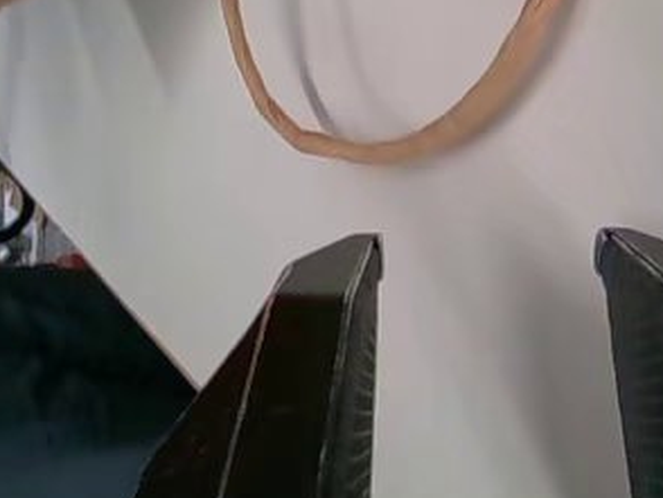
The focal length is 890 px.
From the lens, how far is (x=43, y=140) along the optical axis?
33.7cm

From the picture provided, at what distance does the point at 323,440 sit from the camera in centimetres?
6.6

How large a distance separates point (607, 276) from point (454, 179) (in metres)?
0.054

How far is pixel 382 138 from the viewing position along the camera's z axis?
15.3 cm

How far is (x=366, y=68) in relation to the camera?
0.508ft

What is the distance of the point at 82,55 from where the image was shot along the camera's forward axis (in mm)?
284

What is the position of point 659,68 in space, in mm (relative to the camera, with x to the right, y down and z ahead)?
(40, -22, 104)

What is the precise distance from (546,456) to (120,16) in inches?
6.98

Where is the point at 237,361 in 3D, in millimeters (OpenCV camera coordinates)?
(-7, 9, 73)

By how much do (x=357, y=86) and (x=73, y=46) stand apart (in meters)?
0.163

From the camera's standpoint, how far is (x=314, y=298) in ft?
0.257

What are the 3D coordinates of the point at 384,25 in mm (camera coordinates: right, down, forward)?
(9, -38, 149)

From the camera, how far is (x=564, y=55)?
11.5 centimetres

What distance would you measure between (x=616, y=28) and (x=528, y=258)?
0.115ft

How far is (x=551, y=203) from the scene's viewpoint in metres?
0.121

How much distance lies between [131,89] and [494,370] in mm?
153

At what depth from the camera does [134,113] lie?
252mm

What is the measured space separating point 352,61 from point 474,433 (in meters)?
0.067
